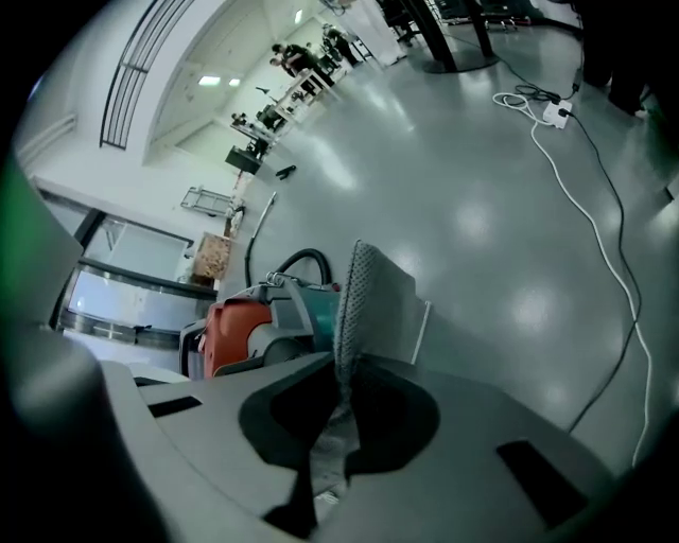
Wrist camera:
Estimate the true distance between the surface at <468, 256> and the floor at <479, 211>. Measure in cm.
Looks like 14.3 cm.
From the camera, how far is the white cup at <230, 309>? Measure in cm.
I'd need a view that shows the white cup, and this one doesn't.
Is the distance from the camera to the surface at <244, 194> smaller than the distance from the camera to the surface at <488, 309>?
no
